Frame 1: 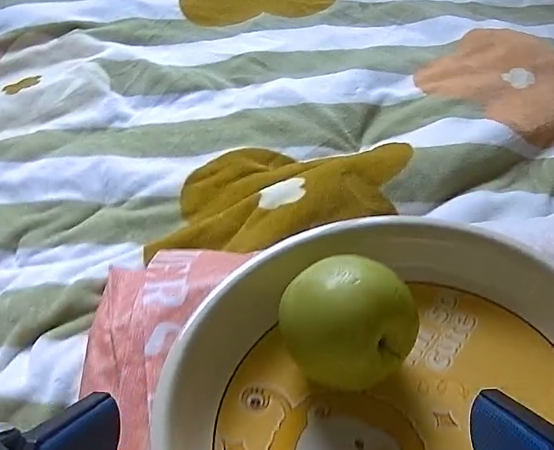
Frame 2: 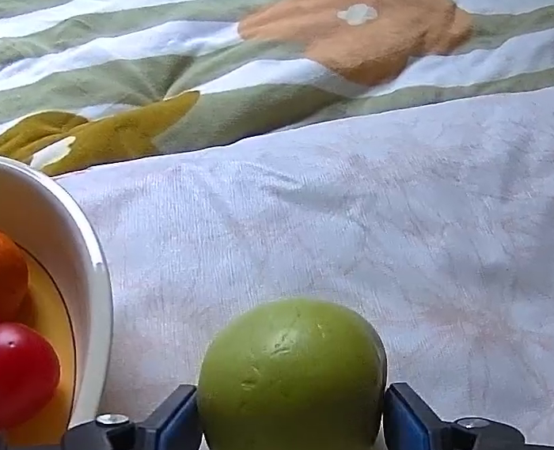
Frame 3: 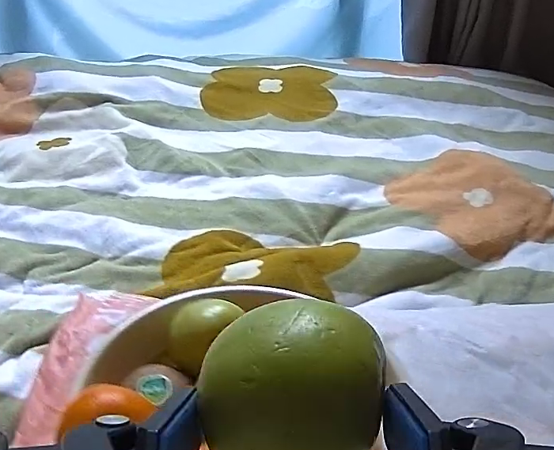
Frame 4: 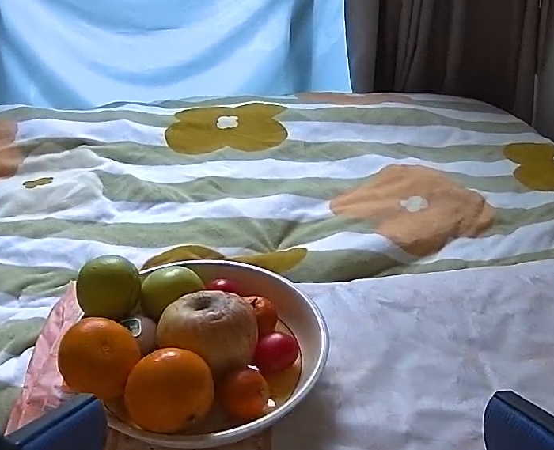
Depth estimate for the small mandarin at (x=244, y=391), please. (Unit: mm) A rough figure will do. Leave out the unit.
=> 388
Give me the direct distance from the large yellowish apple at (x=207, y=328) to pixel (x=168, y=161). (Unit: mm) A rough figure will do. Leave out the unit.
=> 823
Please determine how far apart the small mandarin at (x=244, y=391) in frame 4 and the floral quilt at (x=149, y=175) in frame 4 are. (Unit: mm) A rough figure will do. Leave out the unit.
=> 799
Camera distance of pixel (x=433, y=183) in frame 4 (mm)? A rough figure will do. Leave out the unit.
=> 1092
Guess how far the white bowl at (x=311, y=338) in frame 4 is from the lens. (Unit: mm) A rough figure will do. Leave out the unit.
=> 453
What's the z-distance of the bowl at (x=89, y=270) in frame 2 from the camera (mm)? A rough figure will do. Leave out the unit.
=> 174
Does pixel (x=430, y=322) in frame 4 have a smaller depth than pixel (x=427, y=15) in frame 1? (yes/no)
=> Yes
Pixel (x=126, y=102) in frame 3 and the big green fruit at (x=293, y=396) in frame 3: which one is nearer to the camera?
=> big green fruit at (x=293, y=396) in frame 3
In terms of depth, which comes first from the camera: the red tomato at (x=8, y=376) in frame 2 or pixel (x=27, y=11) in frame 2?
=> red tomato at (x=8, y=376) in frame 2
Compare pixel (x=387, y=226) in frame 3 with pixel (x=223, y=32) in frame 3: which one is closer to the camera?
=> pixel (x=387, y=226) in frame 3
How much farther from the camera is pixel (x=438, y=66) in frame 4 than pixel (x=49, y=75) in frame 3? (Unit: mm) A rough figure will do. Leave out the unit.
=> 488
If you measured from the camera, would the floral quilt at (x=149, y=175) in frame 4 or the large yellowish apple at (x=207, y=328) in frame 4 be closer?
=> large yellowish apple
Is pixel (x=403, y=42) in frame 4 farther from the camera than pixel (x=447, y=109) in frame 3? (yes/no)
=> Yes
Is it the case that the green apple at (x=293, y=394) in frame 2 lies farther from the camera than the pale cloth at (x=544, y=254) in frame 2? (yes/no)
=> No
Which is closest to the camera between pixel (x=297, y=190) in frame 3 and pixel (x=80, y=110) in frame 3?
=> pixel (x=297, y=190) in frame 3
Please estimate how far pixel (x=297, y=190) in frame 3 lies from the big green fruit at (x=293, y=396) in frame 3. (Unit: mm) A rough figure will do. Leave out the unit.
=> 786
